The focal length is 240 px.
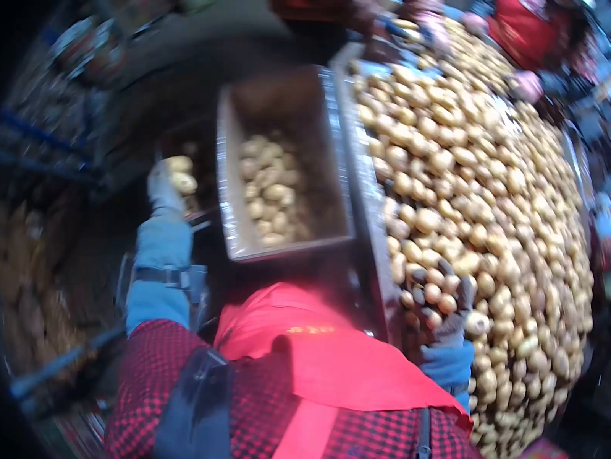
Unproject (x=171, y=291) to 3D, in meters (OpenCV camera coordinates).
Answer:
(-0.216, 0.095, 0.321)

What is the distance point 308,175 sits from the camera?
66.5 cm

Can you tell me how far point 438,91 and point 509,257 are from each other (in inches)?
15.95

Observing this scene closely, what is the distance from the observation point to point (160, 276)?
314 mm

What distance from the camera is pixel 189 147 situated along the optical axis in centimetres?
62.5

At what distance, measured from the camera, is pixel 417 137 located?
1.350ft

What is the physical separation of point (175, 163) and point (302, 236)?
0.366m

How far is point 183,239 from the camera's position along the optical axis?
0.366 metres

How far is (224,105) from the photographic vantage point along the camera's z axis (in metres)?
0.455

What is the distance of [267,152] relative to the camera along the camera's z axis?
0.611m

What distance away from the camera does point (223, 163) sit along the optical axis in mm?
454

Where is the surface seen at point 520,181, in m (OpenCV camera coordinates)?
(0.553, -0.135, 0.411)

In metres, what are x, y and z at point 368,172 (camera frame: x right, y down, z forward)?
(0.115, -0.108, 0.419)

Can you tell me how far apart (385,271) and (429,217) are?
0.148 metres

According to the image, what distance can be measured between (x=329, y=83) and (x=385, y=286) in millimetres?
439

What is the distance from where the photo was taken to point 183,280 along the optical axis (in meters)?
0.353

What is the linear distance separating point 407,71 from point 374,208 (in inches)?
15.99
